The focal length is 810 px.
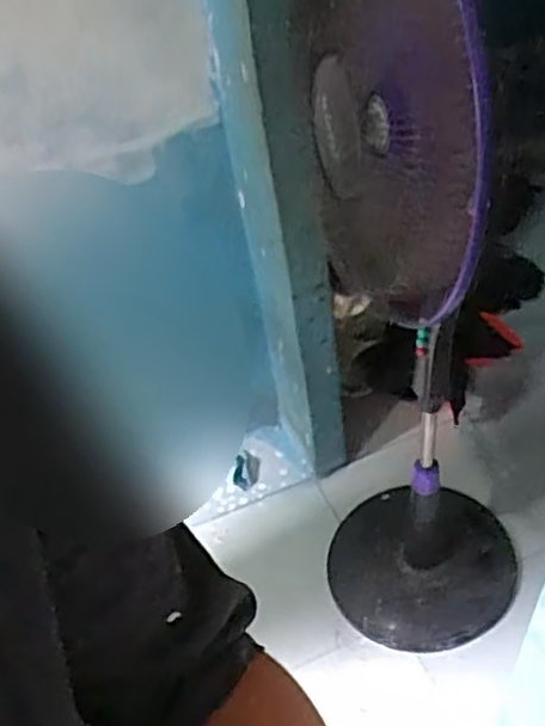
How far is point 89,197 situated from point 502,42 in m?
0.830

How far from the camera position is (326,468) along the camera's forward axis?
6.017 feet

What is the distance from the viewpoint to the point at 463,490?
1.773 m

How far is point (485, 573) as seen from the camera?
1616 millimetres

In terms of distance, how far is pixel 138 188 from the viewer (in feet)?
4.698

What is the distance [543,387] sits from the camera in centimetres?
187.9

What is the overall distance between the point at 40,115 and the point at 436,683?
1191mm

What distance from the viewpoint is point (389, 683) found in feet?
4.998

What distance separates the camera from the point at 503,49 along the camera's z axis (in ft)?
2.902

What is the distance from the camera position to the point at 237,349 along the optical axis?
1.745 m

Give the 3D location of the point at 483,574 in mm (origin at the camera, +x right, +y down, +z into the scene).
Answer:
(444, 448, 1616)

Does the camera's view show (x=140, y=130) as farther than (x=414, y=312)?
Yes

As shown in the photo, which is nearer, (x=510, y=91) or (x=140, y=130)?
(x=510, y=91)

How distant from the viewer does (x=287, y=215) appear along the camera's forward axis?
1.362 m

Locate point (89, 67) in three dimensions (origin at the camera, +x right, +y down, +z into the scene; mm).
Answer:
(-244, -400, 1313)

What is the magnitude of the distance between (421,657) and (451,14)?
3.934 ft

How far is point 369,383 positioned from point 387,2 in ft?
4.140

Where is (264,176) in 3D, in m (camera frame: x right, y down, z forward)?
(-0.001, -0.275, 1.349)

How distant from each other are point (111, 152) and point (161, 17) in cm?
22.3

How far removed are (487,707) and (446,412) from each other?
0.709 meters
